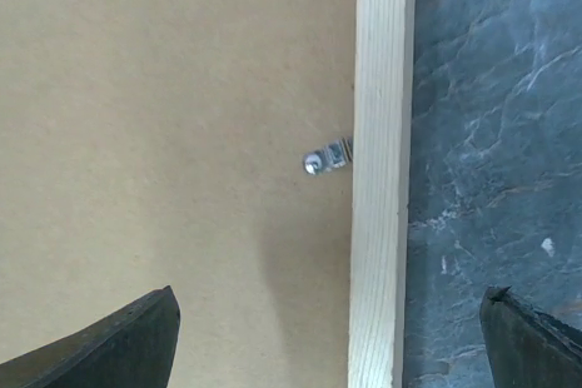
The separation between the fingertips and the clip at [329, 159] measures 5.7 centimeters.
